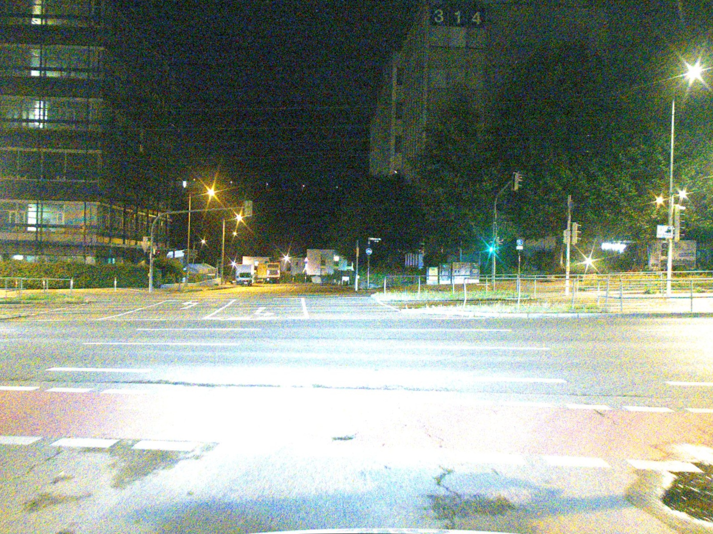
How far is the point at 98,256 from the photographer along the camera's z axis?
186 ft

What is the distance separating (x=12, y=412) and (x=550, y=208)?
4629cm

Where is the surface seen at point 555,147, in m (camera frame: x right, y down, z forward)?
(13.92, -8.02, 50.38)

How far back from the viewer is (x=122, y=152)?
197ft

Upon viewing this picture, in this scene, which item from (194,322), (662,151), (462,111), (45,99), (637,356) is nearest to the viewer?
(637,356)

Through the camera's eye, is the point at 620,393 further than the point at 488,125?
No

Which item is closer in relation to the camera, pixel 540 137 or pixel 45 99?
pixel 540 137

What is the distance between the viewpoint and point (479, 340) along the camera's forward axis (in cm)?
1498

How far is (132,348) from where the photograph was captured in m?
13.4

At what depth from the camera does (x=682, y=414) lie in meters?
8.03

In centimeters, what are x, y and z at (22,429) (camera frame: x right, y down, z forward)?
(-312, 145, 673)

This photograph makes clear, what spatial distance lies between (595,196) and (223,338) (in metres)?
39.0

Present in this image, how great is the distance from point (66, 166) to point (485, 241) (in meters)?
32.4

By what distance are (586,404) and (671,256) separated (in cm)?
4764

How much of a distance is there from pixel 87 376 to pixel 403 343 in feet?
21.0

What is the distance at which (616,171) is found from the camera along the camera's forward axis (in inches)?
1897

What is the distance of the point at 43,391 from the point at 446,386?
16.7ft

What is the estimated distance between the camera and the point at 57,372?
10296mm

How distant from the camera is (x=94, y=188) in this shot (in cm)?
5577

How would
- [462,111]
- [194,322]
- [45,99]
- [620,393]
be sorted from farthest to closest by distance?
[45,99]
[462,111]
[194,322]
[620,393]

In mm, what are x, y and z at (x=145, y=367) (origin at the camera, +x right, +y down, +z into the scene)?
(-3183, 1450, 10851)

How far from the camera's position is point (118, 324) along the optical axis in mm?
19040

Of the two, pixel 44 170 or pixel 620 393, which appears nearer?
pixel 620 393
